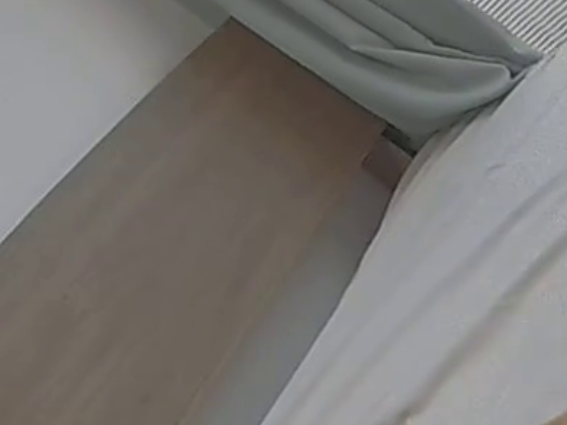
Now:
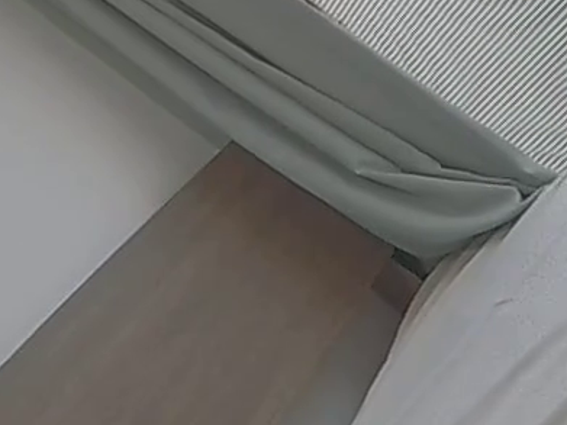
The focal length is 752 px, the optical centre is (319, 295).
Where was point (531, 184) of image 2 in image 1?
[520, 63]
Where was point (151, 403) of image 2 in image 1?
[156, 267]
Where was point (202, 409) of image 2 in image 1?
[204, 273]
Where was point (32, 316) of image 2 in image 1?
[38, 186]
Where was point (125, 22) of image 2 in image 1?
out of view
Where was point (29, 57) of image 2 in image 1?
out of view
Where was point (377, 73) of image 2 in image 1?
out of view
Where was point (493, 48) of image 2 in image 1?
out of view
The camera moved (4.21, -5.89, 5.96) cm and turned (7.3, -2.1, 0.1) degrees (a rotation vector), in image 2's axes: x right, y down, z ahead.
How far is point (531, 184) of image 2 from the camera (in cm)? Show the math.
Match in image 1: (520, 63)
Lens distortion: too large to triangulate
Estimated depth ~ 128.9 cm
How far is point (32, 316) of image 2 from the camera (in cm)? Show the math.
Match in image 1: (38, 186)
Lens distortion: too large to triangulate
Estimated depth ~ 116.5 cm
